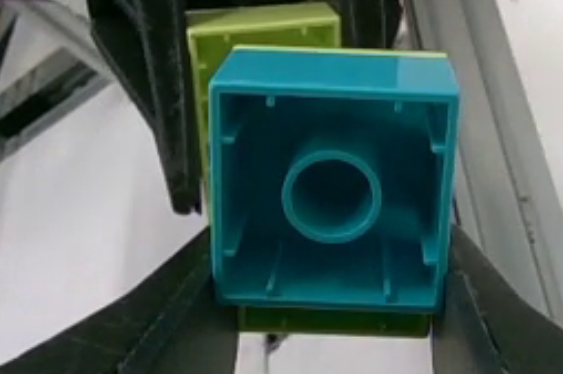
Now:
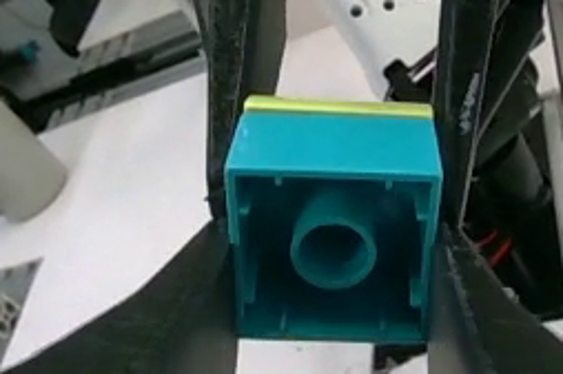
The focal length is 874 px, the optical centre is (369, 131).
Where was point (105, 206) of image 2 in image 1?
[28, 243]
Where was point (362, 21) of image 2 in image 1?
hidden
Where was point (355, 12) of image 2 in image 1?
hidden
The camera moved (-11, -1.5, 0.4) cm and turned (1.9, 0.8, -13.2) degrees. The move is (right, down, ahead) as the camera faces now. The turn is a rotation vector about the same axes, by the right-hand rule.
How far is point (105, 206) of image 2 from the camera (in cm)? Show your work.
Match in image 1: (28, 243)
Lens distortion: small
Corrected for the turn = (28, 243) rotated by (-1.9, -0.8, 13.2) degrees = (-7, 190)
Parallax in x = -7 − 105 = -112 px
Pixels from centre = -7 − 369 = -376 px
Depth = (focal length × move right − pixels from centre × move ahead) / parallax = (874 × (-11) − (-376) × 0.4) / (-112) = (-9614 − (-150.4)) / (-112) = -9463.6 / (-112) = 84.5 cm
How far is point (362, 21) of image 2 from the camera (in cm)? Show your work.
Match in image 1: hidden, so can't triangulate
Depth by eye ≈ 50.1 cm
